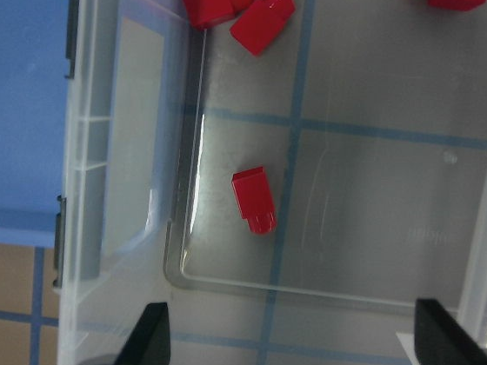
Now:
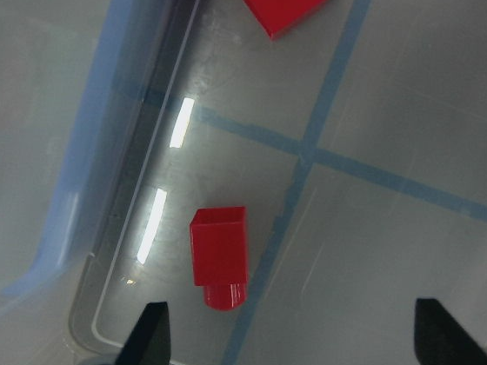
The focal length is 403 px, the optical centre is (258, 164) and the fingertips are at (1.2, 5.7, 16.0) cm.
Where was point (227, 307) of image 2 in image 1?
[266, 230]
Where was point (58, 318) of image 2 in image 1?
[158, 266]
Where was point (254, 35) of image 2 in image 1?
[244, 56]
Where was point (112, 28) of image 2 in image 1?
[164, 74]
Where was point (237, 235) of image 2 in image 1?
[263, 182]
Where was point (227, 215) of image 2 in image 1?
[253, 171]
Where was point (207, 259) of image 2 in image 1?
[246, 200]
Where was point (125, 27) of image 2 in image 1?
[169, 71]
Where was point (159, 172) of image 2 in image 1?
[203, 156]
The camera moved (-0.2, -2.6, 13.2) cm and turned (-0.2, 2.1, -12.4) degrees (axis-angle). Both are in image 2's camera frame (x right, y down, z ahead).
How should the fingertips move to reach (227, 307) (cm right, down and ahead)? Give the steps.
Match in image 1: (266, 230)
Lens distortion: small
Corrected for the turn = (266, 230) rotated by (0.2, -2.1, 12.4) degrees = (237, 227)
Parallax in y = 227 - 307 = -80 px
Pixels from centre = 227 - 164 = 63 px
Depth = (focal length * move down - pixels from centre * move ahead) / parallax = (403 * (-2.6) - 63 * 13.2) / (-80) = (-1047.8 - 831.6) / (-80) = -1879.4 / (-80) = 23.5 cm
Right of the camera = (x - centre x) * depth / focal length = (227 - 258) * 23.5 / 403 = -1.8 cm
Down from the camera = (y - centre y) * depth / focal length = (307 - 164) * 23.5 / 403 = 8.3 cm
From the fingertips = (right, down, depth) - fingertips = (-1.8, 8.3, 23.5) - (1.2, 5.7, 16.0) = (-3.0, 2.6, 7.5) cm
If I closed now, would that point be between the fingertips? no
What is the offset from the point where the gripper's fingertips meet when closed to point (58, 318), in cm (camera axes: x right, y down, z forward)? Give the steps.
Match in image 1: (158, 266)
Lens distortion: small
Corrected for the turn = (158, 266) rotated by (0.2, -2.1, 12.4) degrees = (123, 240)
Parallax in y = 240 - 318 = -78 px
Pixels from centre = 240 - 164 = 76 px
Depth = (focal length * move down - pixels from centre * move ahead) / parallax = (403 * (-2.6) - 76 * 13.2) / (-78) = (-1047.8 - 1003.2) / (-78) = -2051 / (-78) = 26.3 cm
Right of the camera = (x - centre x) * depth / focal length = (58 - 258) * 26.3 / 403 = -13.1 cm
Down from the camera = (y - centre y) * depth / focal length = (318 - 164) * 26.3 / 403 = 10.1 cm
From the fingertips = (right, down, depth) - fingertips = (-13.1, 10.1, 26.3) - (1.2, 5.7, 16.0) = (-14.3, 4.4, 10.3) cm
If I closed now, would that point be between the fingertips? no
